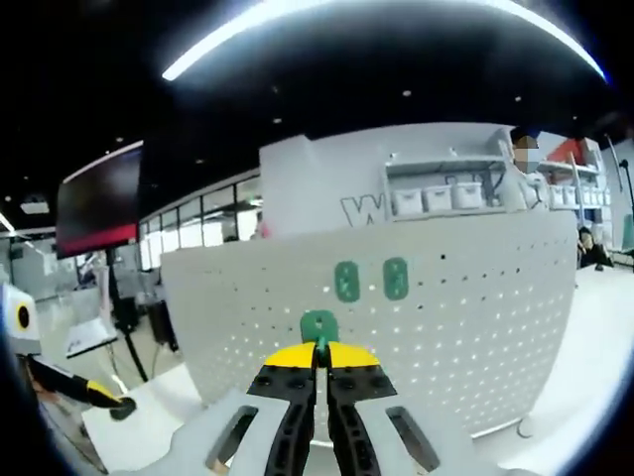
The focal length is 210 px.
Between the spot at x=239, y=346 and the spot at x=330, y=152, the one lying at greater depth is the spot at x=330, y=152.
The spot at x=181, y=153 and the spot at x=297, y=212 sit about 7.1 feet from each other.
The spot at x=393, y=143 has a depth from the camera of 8.1 feet.
